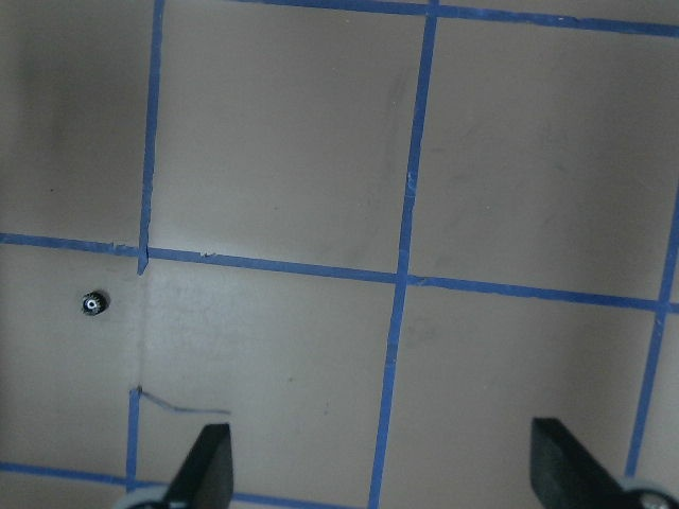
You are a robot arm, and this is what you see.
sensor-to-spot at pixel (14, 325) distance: 0.488 m
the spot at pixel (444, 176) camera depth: 0.446 m
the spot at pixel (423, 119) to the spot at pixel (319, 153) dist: 0.098 m
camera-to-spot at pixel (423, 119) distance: 0.441 m
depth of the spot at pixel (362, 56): 0.438 m
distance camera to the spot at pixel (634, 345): 0.454 m
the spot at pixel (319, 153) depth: 0.450 m
